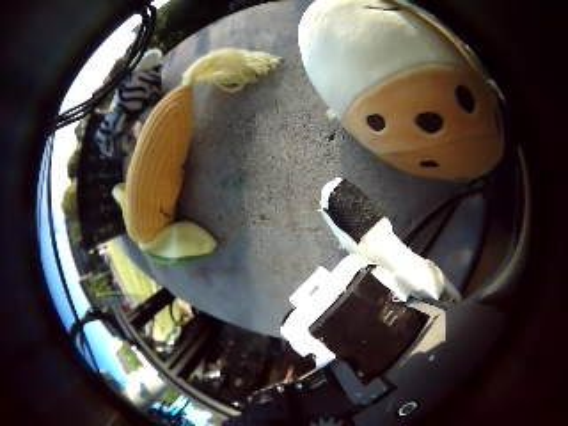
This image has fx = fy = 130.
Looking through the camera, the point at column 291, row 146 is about 9.6 centimetres away.
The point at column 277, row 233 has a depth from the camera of 11.5 centimetres.
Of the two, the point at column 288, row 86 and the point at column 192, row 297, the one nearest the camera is the point at column 288, row 86.
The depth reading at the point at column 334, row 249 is 10.5 centimetres.
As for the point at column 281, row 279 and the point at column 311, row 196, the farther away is the point at column 281, row 279.
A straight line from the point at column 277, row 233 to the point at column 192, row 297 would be 23.8 centimetres long.
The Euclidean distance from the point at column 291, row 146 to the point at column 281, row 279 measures 12.2 centimetres.
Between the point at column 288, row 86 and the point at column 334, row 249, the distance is 14.2 centimetres.
